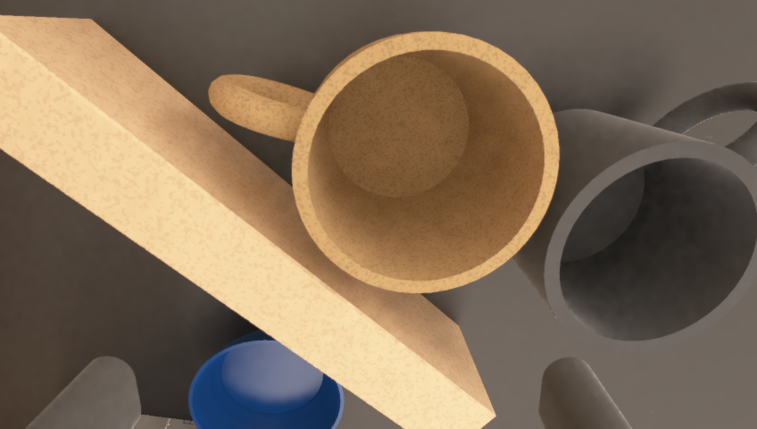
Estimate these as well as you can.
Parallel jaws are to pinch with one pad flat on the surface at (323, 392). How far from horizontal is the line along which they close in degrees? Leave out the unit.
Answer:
28
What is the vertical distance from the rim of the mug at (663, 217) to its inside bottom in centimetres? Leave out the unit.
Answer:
5.6
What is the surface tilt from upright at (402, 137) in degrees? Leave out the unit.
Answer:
90
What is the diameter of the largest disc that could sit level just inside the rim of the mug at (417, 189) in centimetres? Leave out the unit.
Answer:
6.6
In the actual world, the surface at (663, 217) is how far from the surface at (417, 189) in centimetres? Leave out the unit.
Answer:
10.0
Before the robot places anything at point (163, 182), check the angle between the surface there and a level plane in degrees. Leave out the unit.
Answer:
0
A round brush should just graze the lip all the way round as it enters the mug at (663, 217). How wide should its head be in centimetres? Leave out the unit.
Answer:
6.4
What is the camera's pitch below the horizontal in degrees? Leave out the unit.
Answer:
68
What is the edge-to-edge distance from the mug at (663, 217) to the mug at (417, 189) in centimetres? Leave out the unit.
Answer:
0.6
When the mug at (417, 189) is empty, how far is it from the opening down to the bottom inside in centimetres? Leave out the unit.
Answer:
6.3
